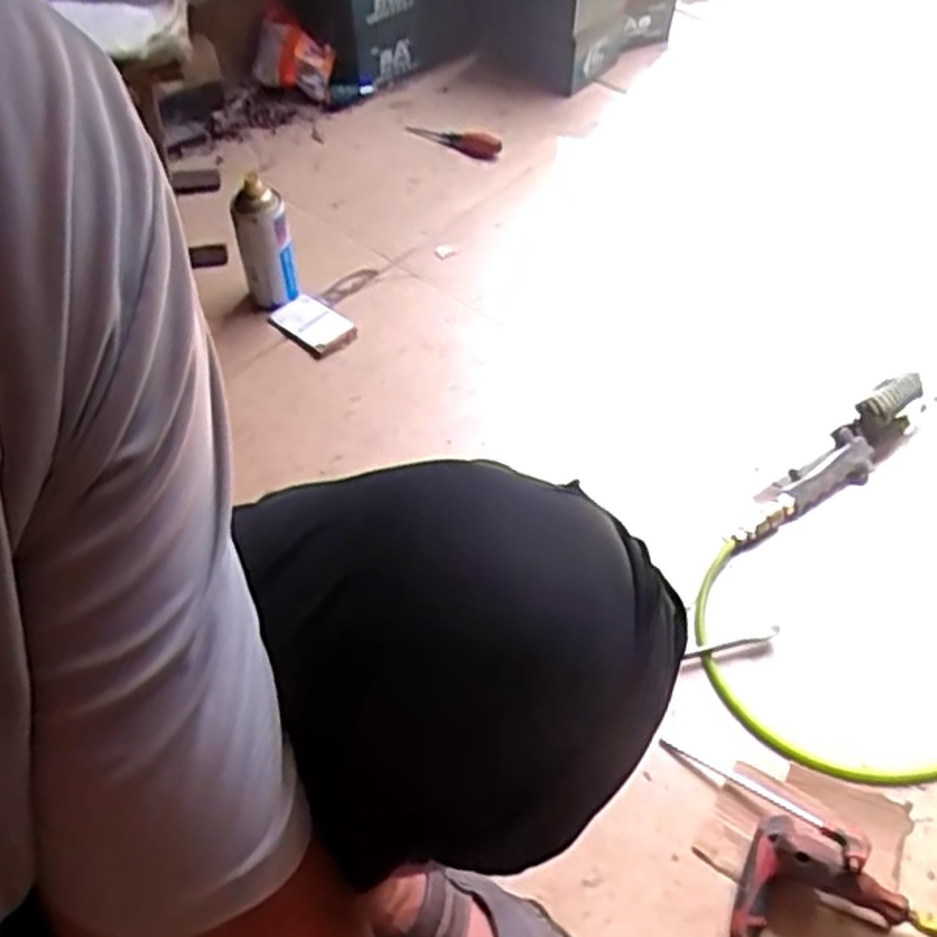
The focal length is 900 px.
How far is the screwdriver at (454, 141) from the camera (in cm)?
138.7
